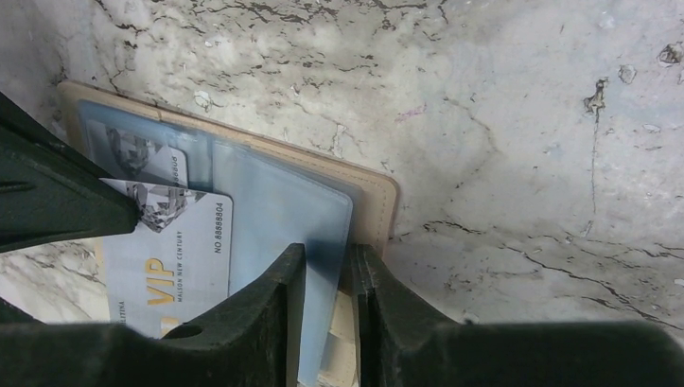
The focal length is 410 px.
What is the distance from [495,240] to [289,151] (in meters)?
0.078

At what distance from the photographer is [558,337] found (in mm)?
32

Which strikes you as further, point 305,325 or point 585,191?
point 305,325

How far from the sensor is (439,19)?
0.113m

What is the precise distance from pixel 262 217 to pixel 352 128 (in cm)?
5.4

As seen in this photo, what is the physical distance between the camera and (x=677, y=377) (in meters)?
0.030

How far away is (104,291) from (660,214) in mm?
280

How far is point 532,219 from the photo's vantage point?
0.123 meters

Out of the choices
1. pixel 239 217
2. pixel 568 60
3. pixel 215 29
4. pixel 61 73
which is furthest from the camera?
pixel 61 73

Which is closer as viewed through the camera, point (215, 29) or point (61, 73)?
point (215, 29)

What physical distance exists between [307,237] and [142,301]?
98 mm

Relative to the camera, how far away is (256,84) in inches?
5.76

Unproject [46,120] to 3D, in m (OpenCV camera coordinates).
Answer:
(-0.149, -0.037, 0.208)

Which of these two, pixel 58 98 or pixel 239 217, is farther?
pixel 58 98

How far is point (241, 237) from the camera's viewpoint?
0.566 feet

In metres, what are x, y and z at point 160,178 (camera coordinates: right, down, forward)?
(-0.076, -0.006, 0.172)

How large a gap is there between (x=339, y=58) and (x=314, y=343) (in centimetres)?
11.5

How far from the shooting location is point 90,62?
0.178m

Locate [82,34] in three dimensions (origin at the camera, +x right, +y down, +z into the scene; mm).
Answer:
(-109, -67, 174)

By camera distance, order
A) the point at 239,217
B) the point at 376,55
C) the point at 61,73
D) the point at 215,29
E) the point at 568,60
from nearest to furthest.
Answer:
the point at 568,60 < the point at 376,55 < the point at 215,29 < the point at 239,217 < the point at 61,73

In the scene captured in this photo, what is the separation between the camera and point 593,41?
0.328 ft

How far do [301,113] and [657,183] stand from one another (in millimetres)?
107

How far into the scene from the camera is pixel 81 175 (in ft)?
0.507
